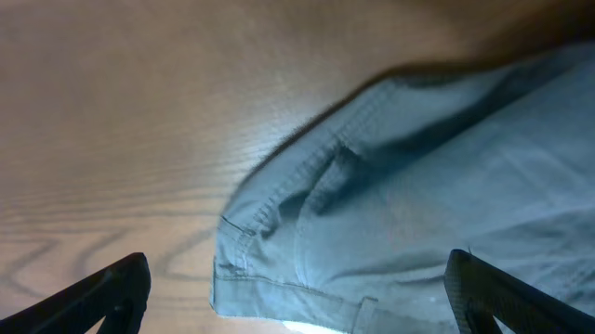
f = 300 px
### The spot at (248, 61) and the spot at (333, 159): distance?
Options: 8.2cm | 15.1cm
8.2cm

### How far into the scene is the spot at (333, 159), counting from the camera?
Options: 4.9cm | 12.2cm | 19.3cm | 7.7cm
19.3cm

### Which lies at a shorter distance from the camera: the spot at (225, 271) or the spot at (172, 305)?
Options: the spot at (172, 305) | the spot at (225, 271)
the spot at (225, 271)

### Tell me the distance between the spot at (172, 305) and the spot at (90, 187).
Options: 27.3cm | 57.1cm | 13.1cm | 6.3cm
13.1cm

